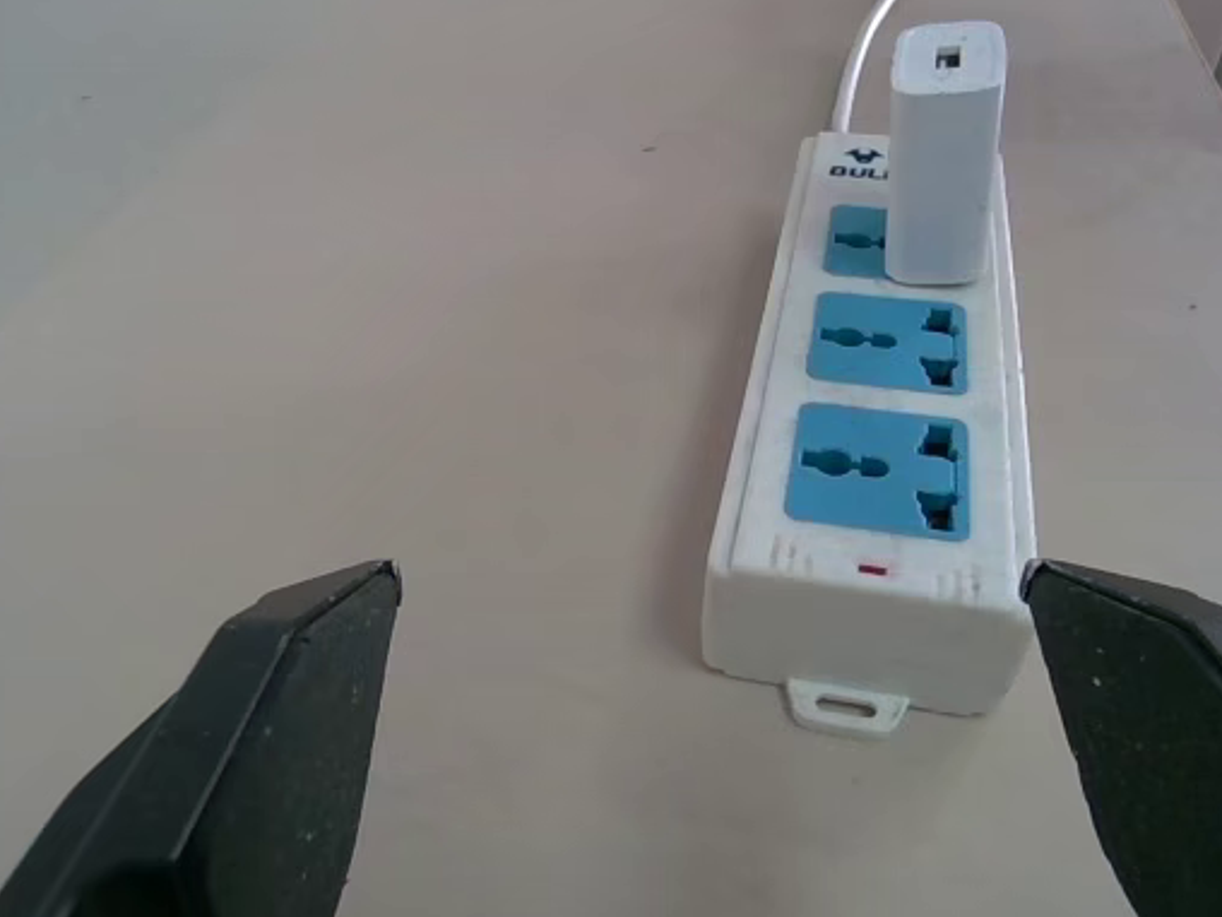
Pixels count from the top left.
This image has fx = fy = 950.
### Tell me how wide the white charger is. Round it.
2 centimeters.

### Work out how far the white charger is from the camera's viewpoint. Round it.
19 centimeters.

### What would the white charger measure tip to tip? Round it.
5 centimeters.

